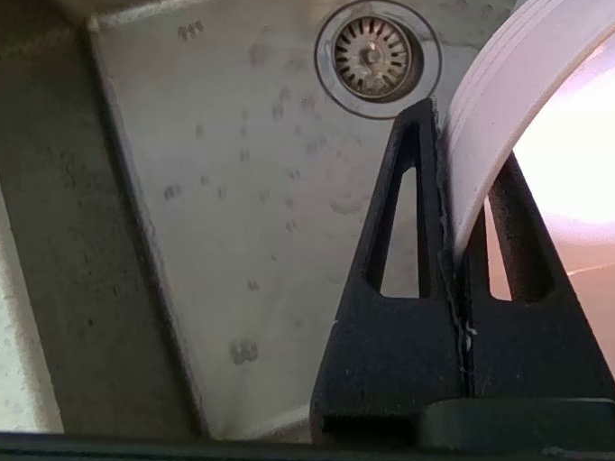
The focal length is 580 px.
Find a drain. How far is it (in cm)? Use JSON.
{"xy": [377, 50], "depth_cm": 54.2}
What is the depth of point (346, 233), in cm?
50.3
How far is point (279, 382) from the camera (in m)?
0.468
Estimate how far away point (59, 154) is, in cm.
37.5
